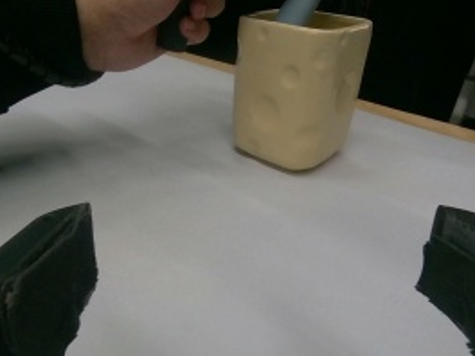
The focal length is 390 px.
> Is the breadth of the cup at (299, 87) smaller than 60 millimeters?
No
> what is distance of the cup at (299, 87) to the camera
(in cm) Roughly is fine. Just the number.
28
